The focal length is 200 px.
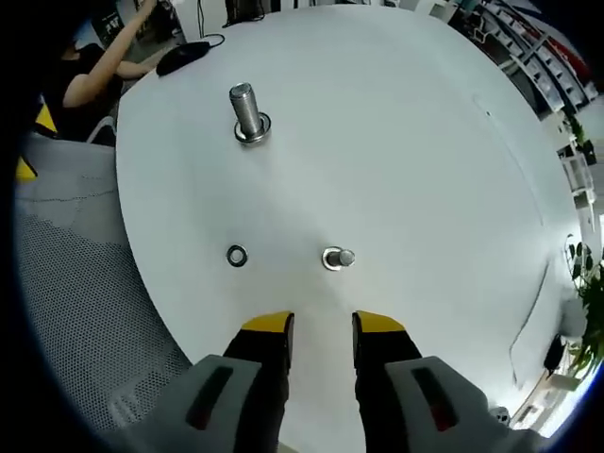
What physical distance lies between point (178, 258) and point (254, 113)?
6.04 inches

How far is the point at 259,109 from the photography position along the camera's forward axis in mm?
194

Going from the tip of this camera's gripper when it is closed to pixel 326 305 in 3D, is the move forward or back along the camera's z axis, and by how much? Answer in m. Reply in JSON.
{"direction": "forward", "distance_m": 0.034}

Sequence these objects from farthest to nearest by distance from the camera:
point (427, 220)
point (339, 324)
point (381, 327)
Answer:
1. point (427, 220)
2. point (339, 324)
3. point (381, 327)

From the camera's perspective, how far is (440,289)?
6.63 inches

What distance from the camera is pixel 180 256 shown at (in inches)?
6.39

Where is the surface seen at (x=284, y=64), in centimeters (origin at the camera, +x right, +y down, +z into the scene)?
(-4.1, -23.0, 21.1)

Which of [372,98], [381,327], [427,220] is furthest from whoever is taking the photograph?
[372,98]

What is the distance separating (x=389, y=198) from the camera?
0.595 feet

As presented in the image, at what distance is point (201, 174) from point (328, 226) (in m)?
0.140

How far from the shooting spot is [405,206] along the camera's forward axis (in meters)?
0.181

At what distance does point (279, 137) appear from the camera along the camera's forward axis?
18.7cm

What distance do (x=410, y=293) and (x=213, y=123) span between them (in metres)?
0.281

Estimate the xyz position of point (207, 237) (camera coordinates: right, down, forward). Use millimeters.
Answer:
(-99, 11, 167)

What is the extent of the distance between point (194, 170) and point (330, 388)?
26.3 cm

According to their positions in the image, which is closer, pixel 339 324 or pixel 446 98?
pixel 339 324

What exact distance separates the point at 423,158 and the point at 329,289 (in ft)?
0.574

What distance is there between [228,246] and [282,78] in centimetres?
21.7

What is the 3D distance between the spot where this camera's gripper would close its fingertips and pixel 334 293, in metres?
0.037

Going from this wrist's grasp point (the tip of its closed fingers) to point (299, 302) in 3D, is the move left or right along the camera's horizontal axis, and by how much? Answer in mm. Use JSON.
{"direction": "left", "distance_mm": 23}

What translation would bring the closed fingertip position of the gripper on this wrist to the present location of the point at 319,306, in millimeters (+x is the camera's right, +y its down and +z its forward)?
(-6, 14, 34)

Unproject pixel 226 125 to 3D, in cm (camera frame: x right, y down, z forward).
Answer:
(-9.7, -11.4, 18.8)

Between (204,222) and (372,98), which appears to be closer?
(204,222)

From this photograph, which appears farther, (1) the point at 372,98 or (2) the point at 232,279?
(1) the point at 372,98

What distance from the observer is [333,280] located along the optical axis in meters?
0.166

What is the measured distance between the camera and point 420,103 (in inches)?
8.28

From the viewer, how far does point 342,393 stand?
0.479ft
